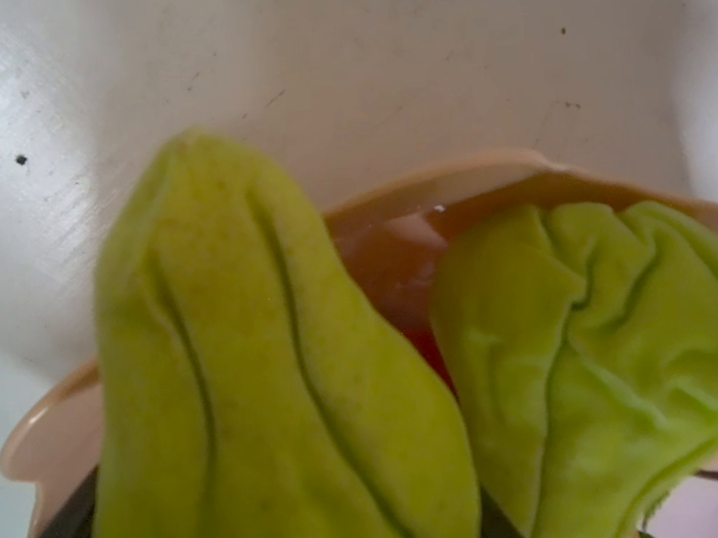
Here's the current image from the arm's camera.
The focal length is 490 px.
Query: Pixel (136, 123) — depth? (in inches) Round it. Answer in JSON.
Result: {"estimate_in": 5}
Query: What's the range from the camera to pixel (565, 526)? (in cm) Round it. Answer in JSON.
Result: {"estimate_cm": 11}
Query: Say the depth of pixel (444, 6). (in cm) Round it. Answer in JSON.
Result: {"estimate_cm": 14}
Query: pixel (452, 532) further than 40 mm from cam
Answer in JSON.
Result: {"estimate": true}
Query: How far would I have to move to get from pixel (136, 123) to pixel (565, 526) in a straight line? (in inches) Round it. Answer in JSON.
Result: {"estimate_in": 5}
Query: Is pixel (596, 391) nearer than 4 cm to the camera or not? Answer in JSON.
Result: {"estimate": false}
